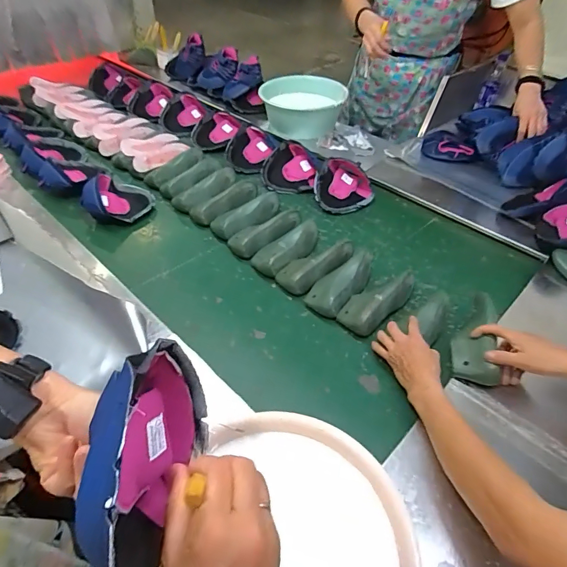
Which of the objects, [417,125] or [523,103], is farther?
[417,125]

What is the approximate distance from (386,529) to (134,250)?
849 mm

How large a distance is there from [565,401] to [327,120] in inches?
41.80

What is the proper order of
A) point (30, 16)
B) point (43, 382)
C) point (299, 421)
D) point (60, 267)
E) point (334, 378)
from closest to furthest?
point (43, 382) → point (299, 421) → point (334, 378) → point (60, 267) → point (30, 16)

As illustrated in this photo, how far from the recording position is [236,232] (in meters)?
1.060

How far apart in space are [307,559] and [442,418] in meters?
0.277

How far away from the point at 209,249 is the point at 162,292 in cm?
17.6

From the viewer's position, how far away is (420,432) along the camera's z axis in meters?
0.663

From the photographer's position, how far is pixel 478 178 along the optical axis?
4.173 feet

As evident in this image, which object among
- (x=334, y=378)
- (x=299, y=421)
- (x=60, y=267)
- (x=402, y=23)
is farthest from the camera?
(x=402, y=23)

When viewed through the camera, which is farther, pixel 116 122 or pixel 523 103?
pixel 116 122

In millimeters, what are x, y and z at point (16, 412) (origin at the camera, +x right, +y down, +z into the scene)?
(-200, 97, 306)

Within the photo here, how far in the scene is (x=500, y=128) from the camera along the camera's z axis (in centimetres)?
118.6

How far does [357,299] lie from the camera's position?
0.878 m

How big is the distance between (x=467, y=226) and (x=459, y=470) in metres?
0.772

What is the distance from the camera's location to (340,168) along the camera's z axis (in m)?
1.243

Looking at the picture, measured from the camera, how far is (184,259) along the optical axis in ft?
3.333

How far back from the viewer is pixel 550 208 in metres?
1.074

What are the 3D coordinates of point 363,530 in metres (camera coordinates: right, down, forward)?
(0.094, 0.288, 0.474)

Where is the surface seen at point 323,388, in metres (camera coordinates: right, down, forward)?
(0.075, 0.195, 0.759)

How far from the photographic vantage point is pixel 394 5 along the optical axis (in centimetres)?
122.0

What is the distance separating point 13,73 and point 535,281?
216.5 cm

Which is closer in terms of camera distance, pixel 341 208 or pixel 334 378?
pixel 334 378
